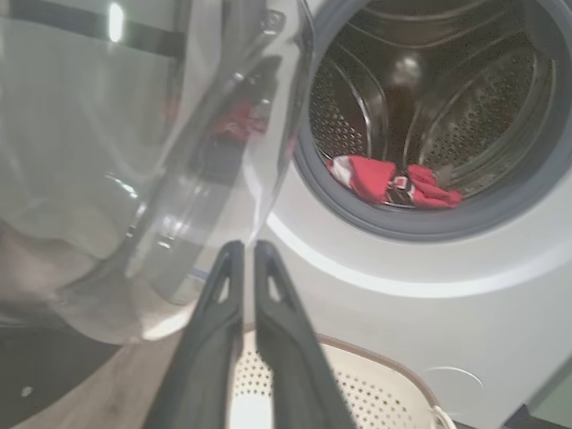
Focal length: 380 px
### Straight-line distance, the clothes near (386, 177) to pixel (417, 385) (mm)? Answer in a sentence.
The straight-line distance between the clothes near (386, 177) and pixel (417, 385) is 306 millimetres.

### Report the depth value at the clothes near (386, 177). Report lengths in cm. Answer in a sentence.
The clothes near (386, 177) has a depth from the camera of 59.0 centimetres.

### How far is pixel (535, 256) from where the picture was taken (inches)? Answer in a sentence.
Seen from the camera, pixel (535, 256) lies at a depth of 20.3 inches.

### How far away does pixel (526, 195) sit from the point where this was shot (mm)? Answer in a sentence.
From where the picture was taken, pixel (526, 195) is about 489 millimetres away.

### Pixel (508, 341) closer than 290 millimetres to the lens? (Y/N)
N

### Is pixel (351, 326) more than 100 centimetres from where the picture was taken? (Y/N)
N

